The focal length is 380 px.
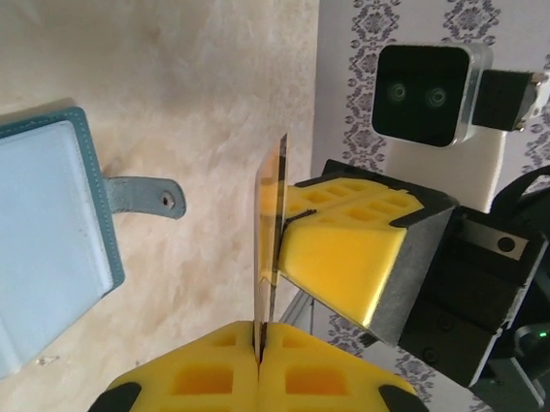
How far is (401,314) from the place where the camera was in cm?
14.3

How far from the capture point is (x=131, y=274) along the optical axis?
0.239 metres

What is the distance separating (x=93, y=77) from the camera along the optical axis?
19.1 centimetres

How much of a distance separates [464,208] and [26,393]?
22.0cm

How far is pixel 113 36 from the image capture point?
199 millimetres

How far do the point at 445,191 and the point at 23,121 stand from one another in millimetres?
186

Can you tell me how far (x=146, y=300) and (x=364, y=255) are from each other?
18.6 centimetres

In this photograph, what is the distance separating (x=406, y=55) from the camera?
0.549ft

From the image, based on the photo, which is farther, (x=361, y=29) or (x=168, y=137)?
(x=361, y=29)

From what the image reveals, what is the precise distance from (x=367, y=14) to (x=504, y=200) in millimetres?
468

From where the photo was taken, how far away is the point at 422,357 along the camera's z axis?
0.159 m

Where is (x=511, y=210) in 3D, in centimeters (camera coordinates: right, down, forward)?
(12.9, 0.3, 21.2)

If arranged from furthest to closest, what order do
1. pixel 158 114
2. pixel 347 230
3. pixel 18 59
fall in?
1. pixel 158 114
2. pixel 18 59
3. pixel 347 230

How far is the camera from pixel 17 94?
15.5cm

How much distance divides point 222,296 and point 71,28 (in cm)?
26.5

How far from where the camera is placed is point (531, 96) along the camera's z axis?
0.153 m

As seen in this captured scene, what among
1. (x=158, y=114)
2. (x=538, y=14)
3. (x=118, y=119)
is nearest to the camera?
(x=118, y=119)

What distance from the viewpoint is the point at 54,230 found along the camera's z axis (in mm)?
170

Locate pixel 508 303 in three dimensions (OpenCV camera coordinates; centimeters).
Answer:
(8.8, 3.7, 14.7)

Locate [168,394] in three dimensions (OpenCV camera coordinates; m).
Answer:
(-0.017, 0.031, 0.061)

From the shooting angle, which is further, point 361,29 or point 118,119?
point 361,29

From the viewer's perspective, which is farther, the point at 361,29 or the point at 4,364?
the point at 361,29

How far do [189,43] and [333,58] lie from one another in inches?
15.79
